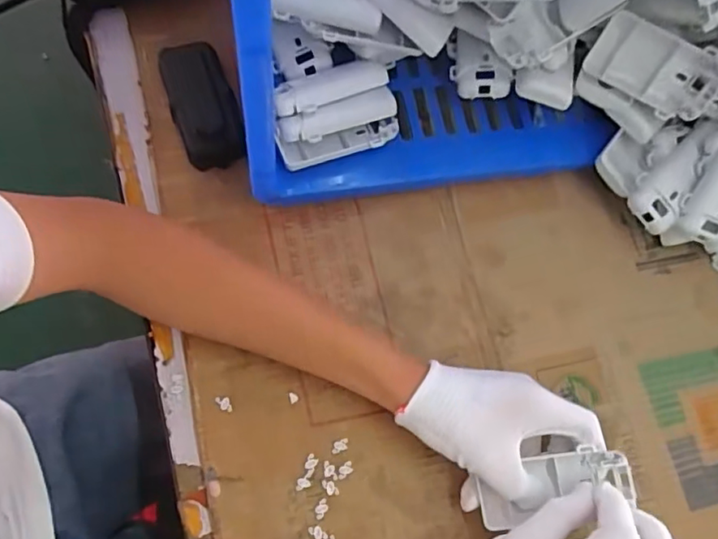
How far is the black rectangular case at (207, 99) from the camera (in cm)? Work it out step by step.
Edges: (187, 43), (221, 169)
Physical span ≈ 11.0 cm
Apparent span = sqrt((221 - 187)^2 + (169 - 43)^2) = 131 px
Focal length ≈ 560 px
Distance = focal length * physical span / apparent span = 560 * 11.0 / 131 = 47.0 cm
